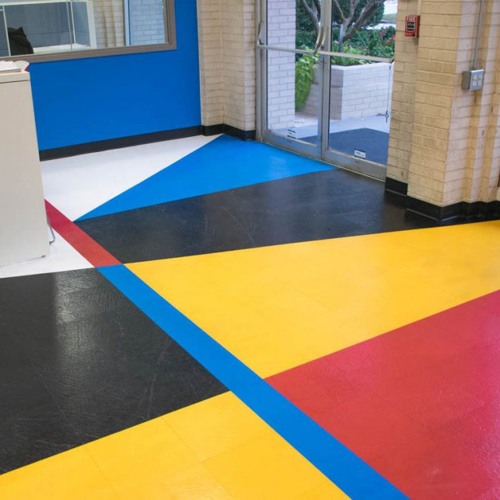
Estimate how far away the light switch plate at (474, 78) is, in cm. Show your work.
Endpoints: (461, 79), (483, 79)
Actual span: about 16.0 cm
Span in pixels = 483 - 461 = 22 px
Focal length: about 660 px
Distance from the camera = focal length * actual span / span in pixels = 660 * 16.0 / 22 = 480.0 cm
